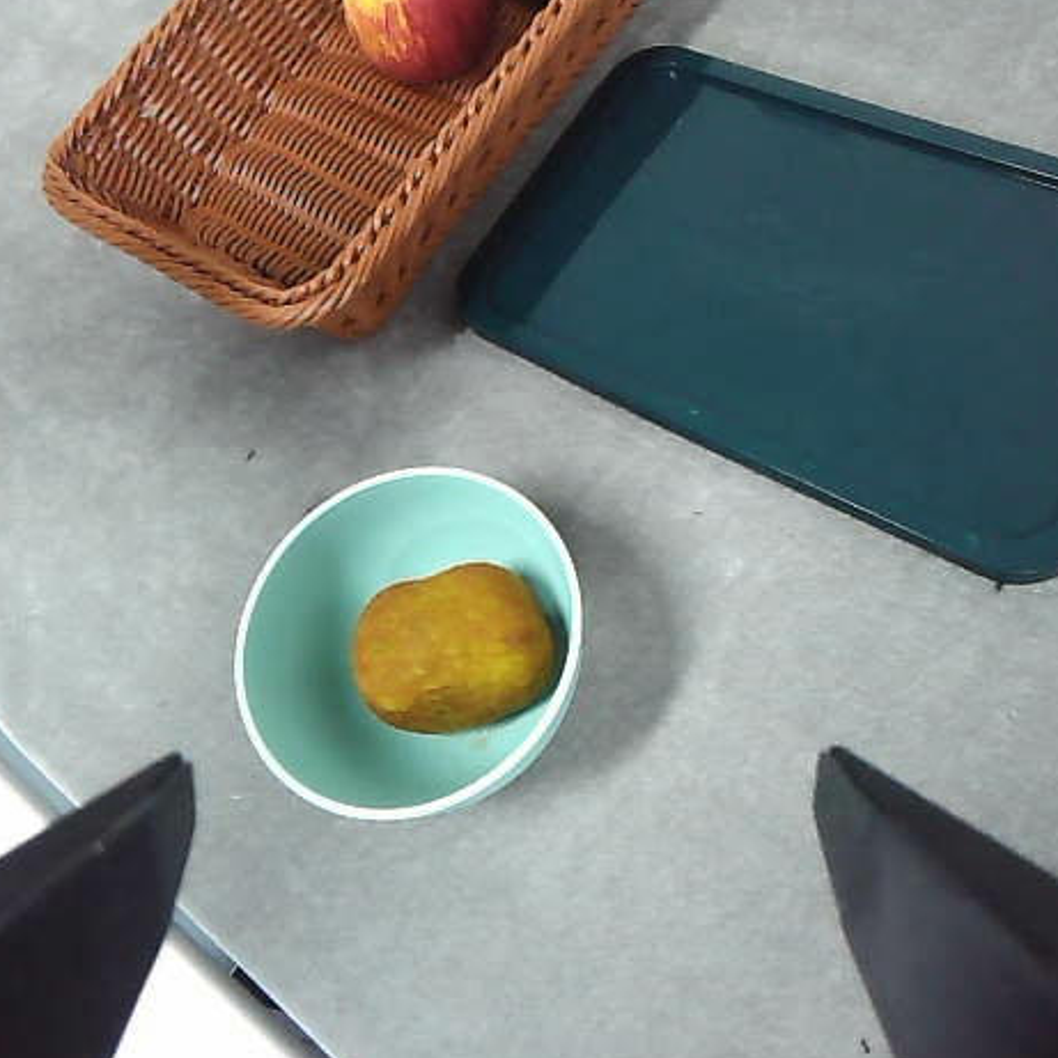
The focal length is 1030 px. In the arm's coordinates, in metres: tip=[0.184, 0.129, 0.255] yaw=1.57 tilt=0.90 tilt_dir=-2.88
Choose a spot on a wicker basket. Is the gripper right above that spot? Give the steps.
Wicker basket: at (304, 173)
Going straight down, the gripper lands at: (737, 975)
Gap right in the picture ≈ -0.167 m
Gap up in the picture ≈ 0.356 m
Picture right, in the arm's axes = (cos(yaw), sin(yaw)) = (cos(1.57), sin(1.57)) = (0.001, 1.000)
Picture up, in the arm's axes = (-sin(yaw), cos(yaw)) = (-1.000, 0.001)
Move = gap right * picture right + gap up * picture up = -0.167 * (0.001, 1.000) + 0.356 * (-1.000, 0.001) = (-0.356, -0.167) m
Target = tip + move = (0.184, 0.129) + (-0.356, -0.167) = (-0.172, -0.038) m
Distance to move = sqrt((-0.356)^2 + (-0.167)^2) = 0.393 m
Lined up (within 0.02 m)? 0.393 >= 0.02, so no
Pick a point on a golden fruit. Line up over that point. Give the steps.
Golden fruit: at (457, 650)
Going straight down, the gripper lands at: (737, 975)
Gap right in the picture ≈ -0.075 m
Gap up in the picture ≈ 0.095 m
Picture right, in the arm's axes = (cos(yaw), sin(yaw)) = (cos(1.57), sin(1.57)) = (0.001, 1.000)
Picture up, in the arm's axes = (-sin(yaw), cos(yaw)) = (-1.000, 0.001)
Move = gap right * picture right + gap up * picture up = -0.075 * (0.001, 1.000) + 0.095 * (-1.000, 0.001) = (-0.095, -0.075) m
Target = tip + move = (0.184, 0.129) + (-0.095, -0.075) = (0.089, 0.054) m
Distance to move = sqrt((-0.095)^2 + (-0.075)^2) = 0.121 m
Already lined up (within 0.02 m)? 0.121 >= 0.02, so no
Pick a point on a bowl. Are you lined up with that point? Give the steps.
Bowl: at (283, 717)
Going straight down, the gripper lands at: (737, 975)
Gap right in the picture ≈ -0.146 m
Gap up in the picture ≈ 0.083 m
Picture right, in the arm's axes = (cos(yaw), sin(yaw)) = (cos(1.57), sin(1.57)) = (0.001, 1.000)
Picture up, in the arm's axes = (-sin(yaw), cos(yaw)) = (-1.000, 0.001)
Move = gap right * picture right + gap up * picture up = -0.146 * (0.001, 1.000) + 0.083 * (-1.000, 0.001) = (-0.083, -0.146) m
Target = tip + move = (0.184, 0.129) + (-0.083, -0.146) = (0.101, -0.017) m
Distance to move = sqrt((-0.083)^2 + (-0.146)^2) = 0.168 m
Lined up (within 0.02 m)? 0.168 >= 0.02, so no
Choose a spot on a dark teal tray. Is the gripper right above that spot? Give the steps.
Dark teal tray: at (852, 299)
Going straight down, the gripper lands at: (737, 975)
Gap right in the picture ≈ 0.068 m
Gap up in the picture ≈ 0.236 m
Picture right, in the arm's axes = (cos(yaw), sin(yaw)) = (cos(1.57), sin(1.57)) = (0.001, 1.000)
Picture up, in the arm's axes = (-sin(yaw), cos(yaw)) = (-1.000, 0.001)
Move = gap right * picture right + gap up * picture up = 0.068 * (0.001, 1.000) + 0.236 * (-1.000, 0.001) = (-0.236, 0.068) m
Target = tip + move = (0.184, 0.129) + (-0.236, 0.068) = (-0.052, 0.197) m
Distance to move = sqrt((-0.236)^2 + 0.068^2) = 0.246 m
Lined up (within 0.02 m)? 0.246 >= 0.02, so no
